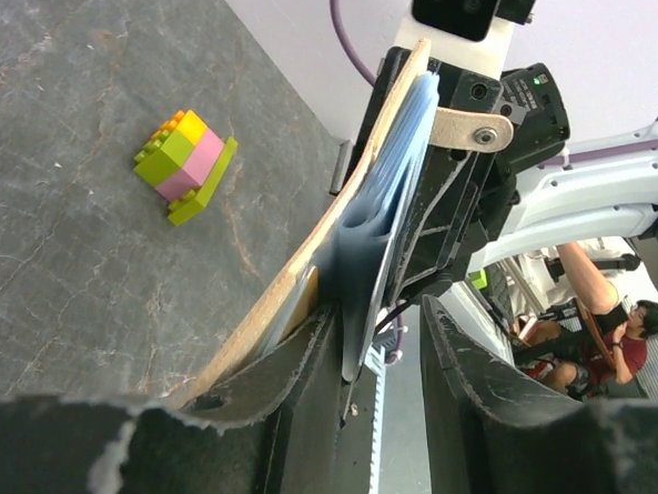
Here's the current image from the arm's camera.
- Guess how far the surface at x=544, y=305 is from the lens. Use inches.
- 55.2 inches
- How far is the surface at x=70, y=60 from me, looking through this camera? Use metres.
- 0.360 metres
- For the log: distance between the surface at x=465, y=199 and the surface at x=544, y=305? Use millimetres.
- 1310 millimetres
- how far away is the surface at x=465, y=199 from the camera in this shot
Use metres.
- 0.249 metres
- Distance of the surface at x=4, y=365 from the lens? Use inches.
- 9.6 inches
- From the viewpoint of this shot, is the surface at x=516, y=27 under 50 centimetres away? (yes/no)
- no
